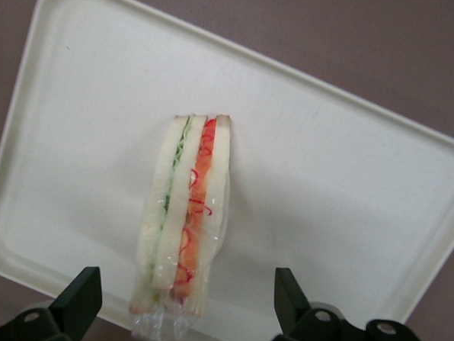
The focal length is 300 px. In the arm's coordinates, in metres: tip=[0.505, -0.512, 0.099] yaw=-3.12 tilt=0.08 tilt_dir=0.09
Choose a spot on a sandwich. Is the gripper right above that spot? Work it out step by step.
Sandwich: pixel (183, 218)
Going straight down, the gripper lands at: (193, 263)
Gap right in the picture ≈ -0.008 m
Gap up in the picture ≈ 0.022 m
Picture right, in the arm's axes = (cos(yaw), sin(yaw)) = (cos(-3.12), sin(-3.12)) = (-1.000, -0.022)
Picture up, in the arm's axes = (-sin(yaw), cos(yaw)) = (0.022, -1.000)
Move = gap right * picture right + gap up * picture up = -0.008 * (-1.000, -0.022) + 0.022 * (0.022, -1.000) = (0.008, -0.022) m
Goal = tip + move = (0.505, -0.512) + (0.008, -0.022) = (0.513, -0.534) m
Length of the move = sqrt(0.008^2 + (-0.022)^2) = 0.023 m
Lined up (within 0.02 m)? 0.023 >= 0.02, so no
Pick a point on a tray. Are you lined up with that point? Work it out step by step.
Tray: pixel (333, 189)
Going straight down, the gripper lands at: (193, 263)
Gap right in the picture ≈ 0.107 m
Gap up in the picture ≈ 0.027 m
Picture right, in the arm's axes = (cos(yaw), sin(yaw)) = (cos(-3.12), sin(-3.12)) = (-1.000, -0.022)
Picture up, in the arm's axes = (-sin(yaw), cos(yaw)) = (0.022, -1.000)
Move = gap right * picture right + gap up * picture up = 0.107 * (-1.000, -0.022) + 0.027 * (0.022, -1.000) = (-0.106, -0.029) m
Goal = tip + move = (0.505, -0.512) + (-0.106, -0.029) = (0.399, -0.541) m
Length of the move = sqrt((-0.106)^2 + (-0.029)^2) = 0.110 m
Lined up (within 0.02 m)? 0.110 >= 0.02, so no
